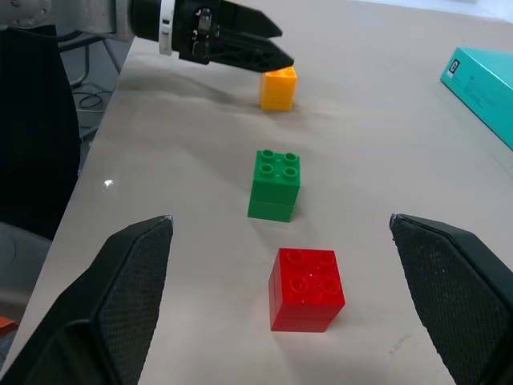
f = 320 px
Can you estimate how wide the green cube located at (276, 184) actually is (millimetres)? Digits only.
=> 30
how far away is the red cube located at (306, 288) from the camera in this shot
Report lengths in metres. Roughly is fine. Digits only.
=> 0.15
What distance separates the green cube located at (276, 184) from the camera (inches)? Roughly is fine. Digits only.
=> 8
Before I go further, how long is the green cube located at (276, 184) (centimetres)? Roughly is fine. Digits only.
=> 5
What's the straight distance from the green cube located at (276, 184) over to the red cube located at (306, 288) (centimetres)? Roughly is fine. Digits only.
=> 7
